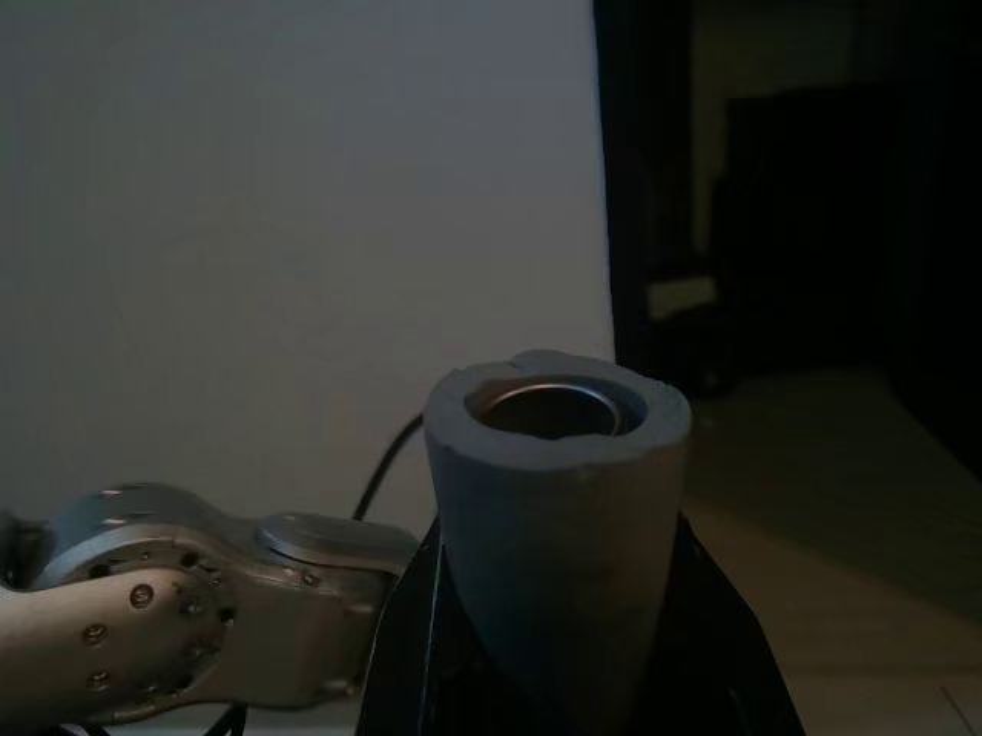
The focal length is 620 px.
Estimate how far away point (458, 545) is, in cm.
6.3
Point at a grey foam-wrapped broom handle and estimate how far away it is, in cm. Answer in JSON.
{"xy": [557, 451], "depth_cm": 5.6}
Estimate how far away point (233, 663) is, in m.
0.187
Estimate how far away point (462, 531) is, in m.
0.062
